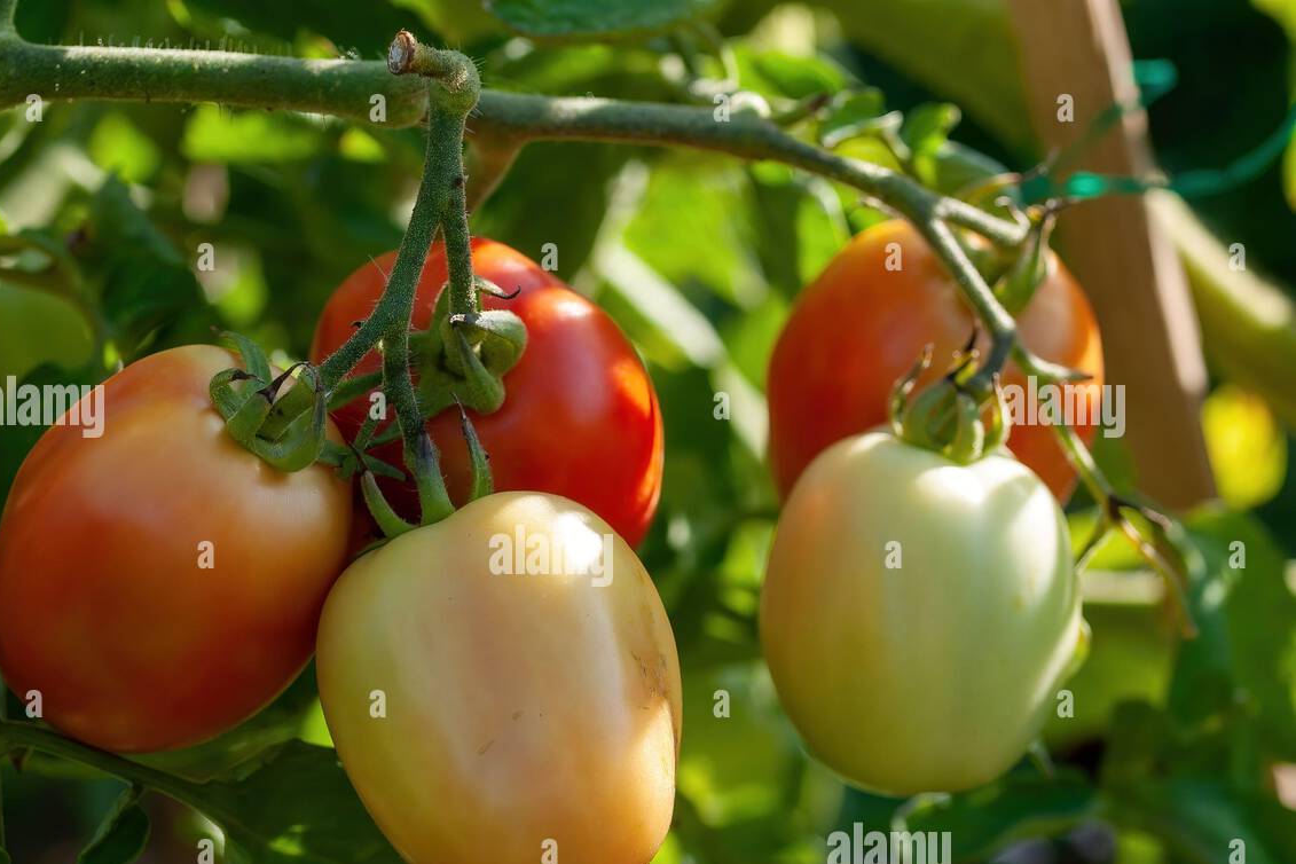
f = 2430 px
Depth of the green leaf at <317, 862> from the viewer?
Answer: 16.4 inches from the camera.
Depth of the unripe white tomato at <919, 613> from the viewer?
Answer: 15.4 inches from the camera.
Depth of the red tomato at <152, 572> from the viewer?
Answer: 14.6 inches from the camera.
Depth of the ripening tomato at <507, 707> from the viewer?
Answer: 14.0 inches from the camera.
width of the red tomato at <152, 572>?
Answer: Probably around 2.0 inches.
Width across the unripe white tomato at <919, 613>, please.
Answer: Roughly 2.0 inches.
